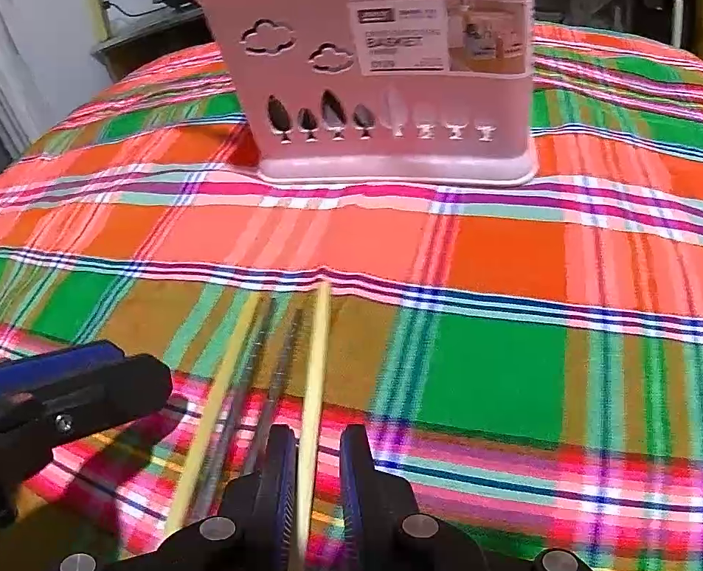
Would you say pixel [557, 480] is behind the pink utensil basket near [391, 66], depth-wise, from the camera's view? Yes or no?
no
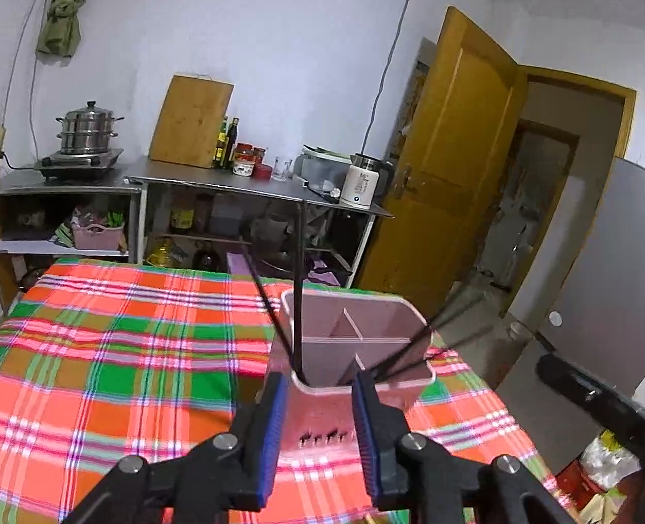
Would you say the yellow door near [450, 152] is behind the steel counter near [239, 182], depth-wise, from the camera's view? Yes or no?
yes
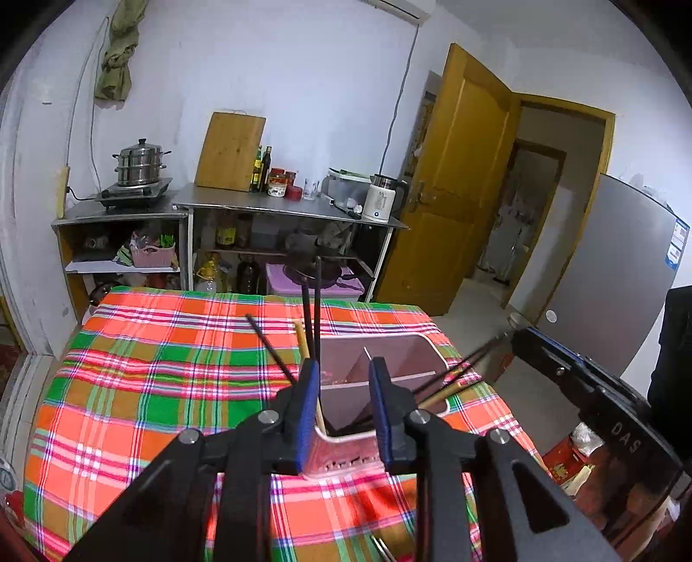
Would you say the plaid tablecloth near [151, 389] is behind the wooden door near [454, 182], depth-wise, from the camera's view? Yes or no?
no
